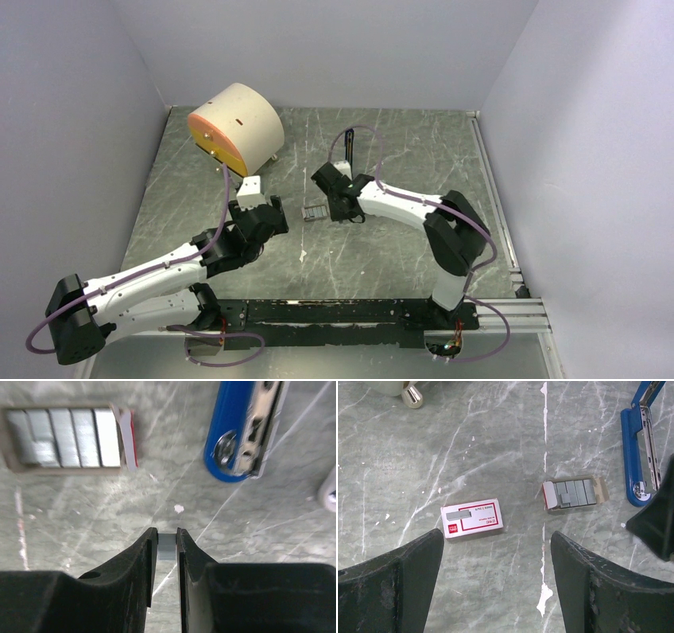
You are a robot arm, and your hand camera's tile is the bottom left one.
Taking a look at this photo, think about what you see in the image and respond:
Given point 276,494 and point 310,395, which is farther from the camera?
point 276,494

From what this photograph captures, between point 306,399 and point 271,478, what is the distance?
0.052 metres

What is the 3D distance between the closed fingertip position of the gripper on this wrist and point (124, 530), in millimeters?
46

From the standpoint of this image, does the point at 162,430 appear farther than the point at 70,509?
No

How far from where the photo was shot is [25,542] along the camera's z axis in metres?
0.187

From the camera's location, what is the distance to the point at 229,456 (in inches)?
5.67

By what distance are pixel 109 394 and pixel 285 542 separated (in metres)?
0.170

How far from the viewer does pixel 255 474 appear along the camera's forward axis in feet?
0.413

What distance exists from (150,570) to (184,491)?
0.069 metres

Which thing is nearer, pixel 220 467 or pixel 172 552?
pixel 220 467

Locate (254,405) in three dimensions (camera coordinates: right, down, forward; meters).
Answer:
(0.044, -0.051, 0.113)

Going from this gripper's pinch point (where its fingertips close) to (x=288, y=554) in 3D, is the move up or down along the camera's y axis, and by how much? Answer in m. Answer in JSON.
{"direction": "down", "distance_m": 0.022}

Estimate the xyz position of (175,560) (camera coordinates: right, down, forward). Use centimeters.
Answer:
(0.7, 4.5, 19.3)

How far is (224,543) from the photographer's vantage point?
0.184 m

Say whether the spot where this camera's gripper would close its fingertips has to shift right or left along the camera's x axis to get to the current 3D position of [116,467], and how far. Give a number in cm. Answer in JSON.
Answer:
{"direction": "left", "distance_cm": 3.5}

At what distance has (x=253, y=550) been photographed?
187 mm

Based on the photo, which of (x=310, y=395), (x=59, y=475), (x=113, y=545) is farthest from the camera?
(x=113, y=545)

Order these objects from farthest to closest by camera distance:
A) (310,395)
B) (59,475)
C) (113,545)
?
1. (113,545)
2. (59,475)
3. (310,395)

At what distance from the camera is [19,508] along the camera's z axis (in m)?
0.174

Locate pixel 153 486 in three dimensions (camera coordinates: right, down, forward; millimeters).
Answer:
(-11, -15, 164)

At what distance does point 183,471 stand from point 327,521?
12.1 cm

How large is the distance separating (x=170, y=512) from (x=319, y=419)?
0.387ft

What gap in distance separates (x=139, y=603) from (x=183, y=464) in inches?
3.99

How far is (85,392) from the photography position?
0.139 metres

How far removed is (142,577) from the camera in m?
0.090

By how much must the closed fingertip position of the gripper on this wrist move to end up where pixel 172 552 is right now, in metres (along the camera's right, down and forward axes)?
(0.004, 0.017, 0.027)

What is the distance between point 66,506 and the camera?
6.78 inches
